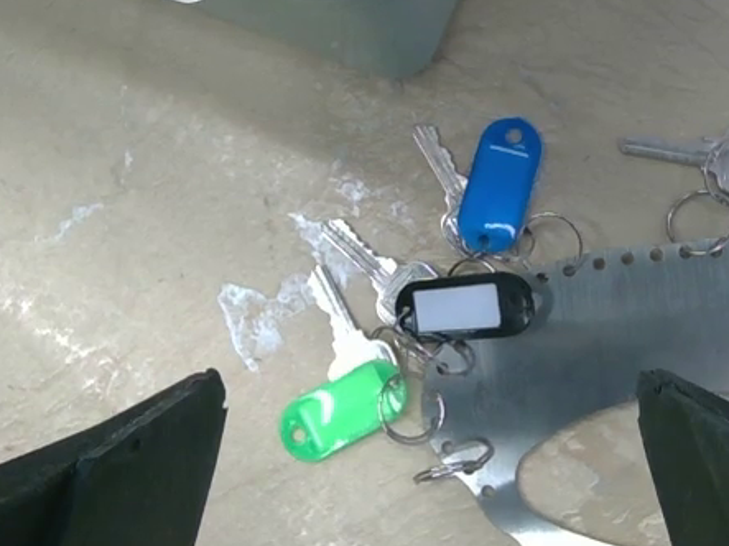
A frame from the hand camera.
Operator: Is the black tag seen at (x=471, y=306) less than 4 cm away from the gripper tips or not? Write 1 for yes and 0 for no.
Robot: 0
Operator: What is the depth gap between the gripper fingertips and the silver key seen at (x=389, y=275), along the approach direction only? I need it in cm. Tell me briefly.
Robot: That'd be 8.3 cm.
Operator: Would moving the gripper 24 cm in its pointing direction leave it still before the blue-headed key seen at (x=506, y=163)? Write 1 for yes and 0 for no.
Robot: 0
Operator: For alignment with the green tag seen at (x=331, y=418), what lateral step should the arm take? I need it in cm. Tell me briefly.
Robot: 3.5 cm left.
Operator: Is the silver key seen at (x=389, y=275) leftwards compared to the claw? Write 1 for yes and 0 for no.
Robot: 1
Operator: Determine the left-right offset of the blue-headed key seen at (x=506, y=163) from the fingertips. I need it in cm. Tell me briefly.
Robot: Around 2.5 cm right.
Operator: Determine the axial distance between the fingertips and the green tag seen at (x=331, y=418). I need it in cm. Tell me briefly.
Robot: That'd be 4.0 cm.
